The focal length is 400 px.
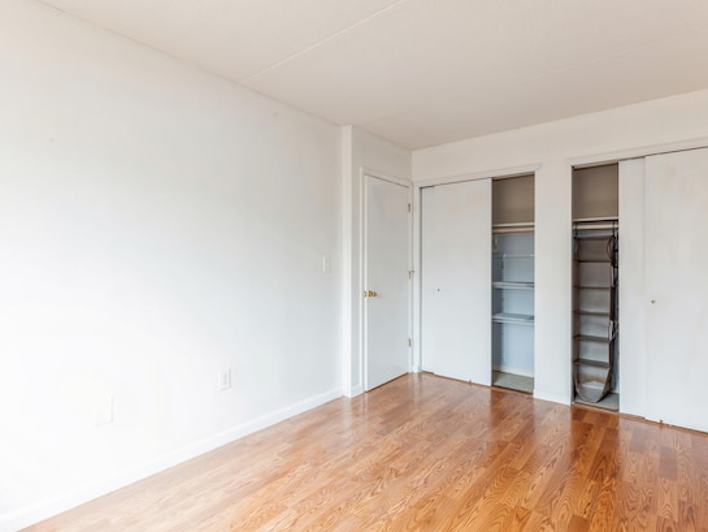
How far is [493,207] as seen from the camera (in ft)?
13.2

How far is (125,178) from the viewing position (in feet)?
6.77

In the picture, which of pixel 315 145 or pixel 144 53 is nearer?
pixel 144 53

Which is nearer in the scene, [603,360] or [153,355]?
[153,355]

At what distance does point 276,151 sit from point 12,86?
151 centimetres

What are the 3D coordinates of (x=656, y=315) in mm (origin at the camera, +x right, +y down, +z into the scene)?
(2189, 357, 2982)

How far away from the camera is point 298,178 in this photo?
3075 millimetres

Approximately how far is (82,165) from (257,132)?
1163 mm

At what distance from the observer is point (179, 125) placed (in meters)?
2.30

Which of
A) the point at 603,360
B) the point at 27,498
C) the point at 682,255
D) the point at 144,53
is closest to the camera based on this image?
the point at 27,498

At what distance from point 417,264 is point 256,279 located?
6.53 ft

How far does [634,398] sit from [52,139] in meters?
4.08

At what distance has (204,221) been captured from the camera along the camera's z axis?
2421mm

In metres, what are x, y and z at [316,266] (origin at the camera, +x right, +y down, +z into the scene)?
(-0.31, 0.00, 3.24)

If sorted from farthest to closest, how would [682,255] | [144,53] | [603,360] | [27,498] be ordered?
[603,360] > [682,255] > [144,53] > [27,498]

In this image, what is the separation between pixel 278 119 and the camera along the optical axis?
9.58 ft

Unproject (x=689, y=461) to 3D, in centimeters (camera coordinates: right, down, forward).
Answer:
(197, 114, 243)

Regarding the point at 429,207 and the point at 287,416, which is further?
the point at 429,207

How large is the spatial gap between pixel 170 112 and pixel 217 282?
3.38ft

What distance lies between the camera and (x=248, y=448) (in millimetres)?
2511

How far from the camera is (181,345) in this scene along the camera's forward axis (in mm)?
2309

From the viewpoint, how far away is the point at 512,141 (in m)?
3.61

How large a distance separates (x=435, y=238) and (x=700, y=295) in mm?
2075
